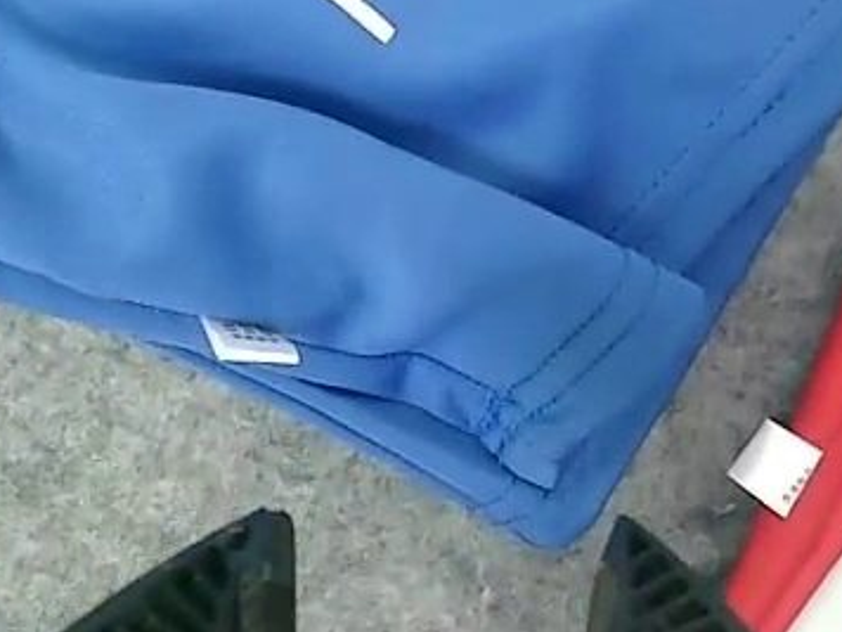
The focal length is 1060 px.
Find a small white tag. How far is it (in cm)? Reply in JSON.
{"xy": [776, 465], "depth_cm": 21.1}
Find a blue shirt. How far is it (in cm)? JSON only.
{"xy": [438, 93], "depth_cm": 18.6}
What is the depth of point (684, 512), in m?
0.230
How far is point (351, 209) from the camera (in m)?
0.180
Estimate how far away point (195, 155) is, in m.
0.174
